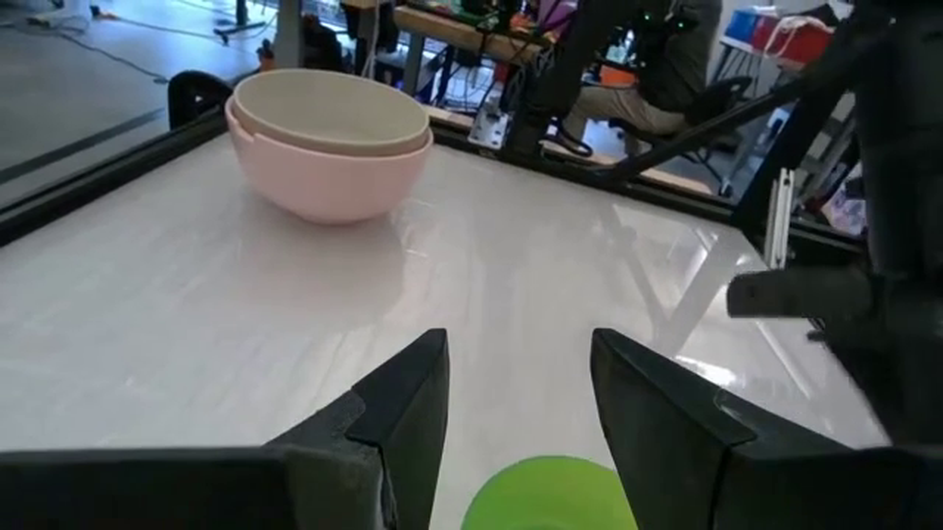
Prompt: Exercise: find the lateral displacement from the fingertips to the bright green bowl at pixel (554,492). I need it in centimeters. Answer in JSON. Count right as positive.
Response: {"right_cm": 3.0}

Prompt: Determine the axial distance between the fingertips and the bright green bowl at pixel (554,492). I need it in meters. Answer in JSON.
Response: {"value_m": 0.096}

